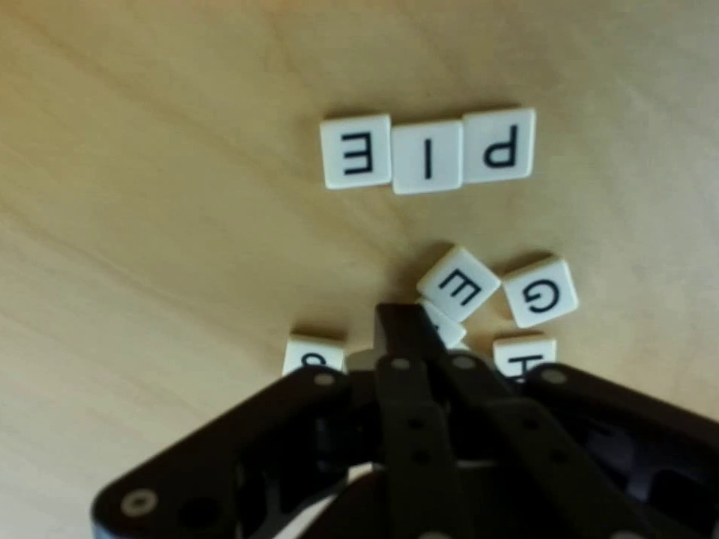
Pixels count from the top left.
From this photo, how wide is the tile at [425, 143] in cm? Roughly is fine. Number only.
2
Give your best guess for how wide the block at [356, 137] is. Use cm. Roughly is fine. Number only.
2
how far is it the block at [356, 137] to the tile at [425, 143]
Use cm. Roughly is fine. Number only.
2
